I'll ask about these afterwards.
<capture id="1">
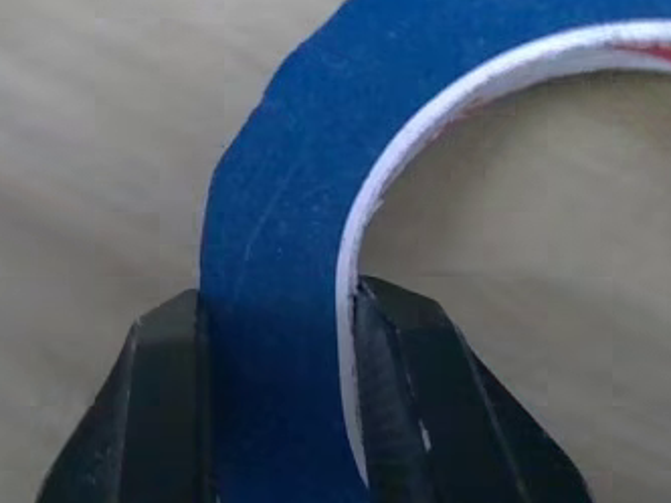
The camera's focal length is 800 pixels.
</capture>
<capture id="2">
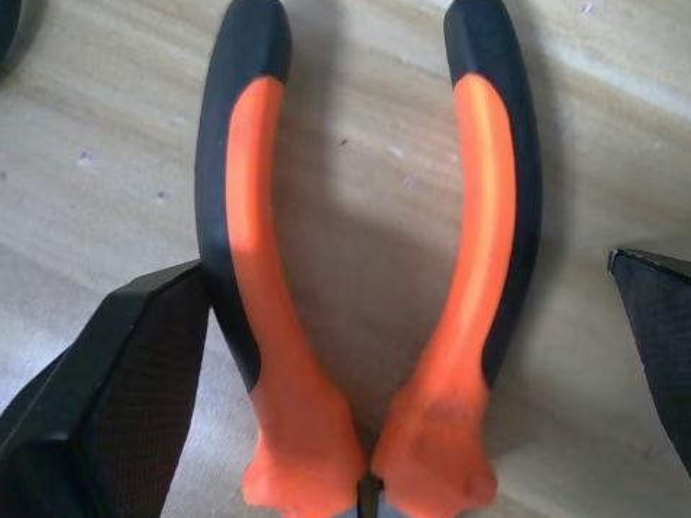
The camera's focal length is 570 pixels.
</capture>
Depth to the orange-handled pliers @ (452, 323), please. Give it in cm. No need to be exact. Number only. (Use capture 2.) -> 9
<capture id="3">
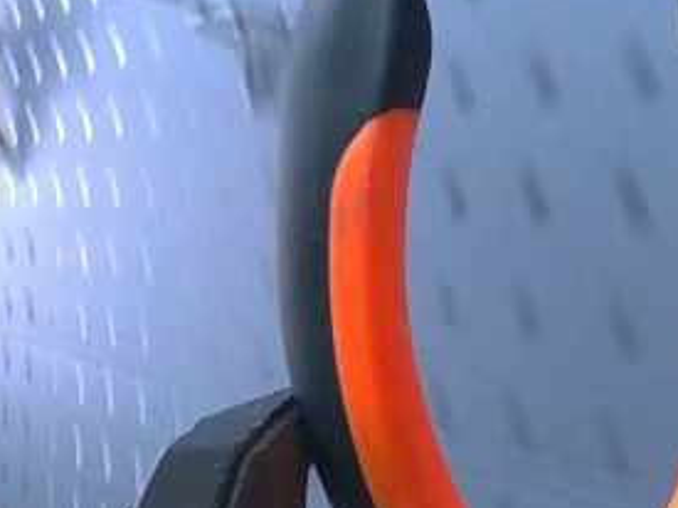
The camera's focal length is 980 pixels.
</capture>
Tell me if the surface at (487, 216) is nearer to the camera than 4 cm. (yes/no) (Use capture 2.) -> No.
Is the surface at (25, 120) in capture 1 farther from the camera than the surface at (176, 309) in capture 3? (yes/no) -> No.
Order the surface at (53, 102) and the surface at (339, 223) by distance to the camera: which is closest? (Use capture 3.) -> surface at (339, 223)
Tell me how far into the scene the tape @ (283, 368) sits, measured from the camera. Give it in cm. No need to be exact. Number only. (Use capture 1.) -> 10
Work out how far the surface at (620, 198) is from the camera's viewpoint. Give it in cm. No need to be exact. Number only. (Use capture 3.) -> 20
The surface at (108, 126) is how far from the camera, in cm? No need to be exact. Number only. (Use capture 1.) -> 11
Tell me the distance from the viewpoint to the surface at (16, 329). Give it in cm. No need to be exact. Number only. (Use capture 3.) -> 44
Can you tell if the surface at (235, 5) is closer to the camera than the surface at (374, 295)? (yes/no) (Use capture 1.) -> No.
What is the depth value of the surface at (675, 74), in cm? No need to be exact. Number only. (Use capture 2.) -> 11
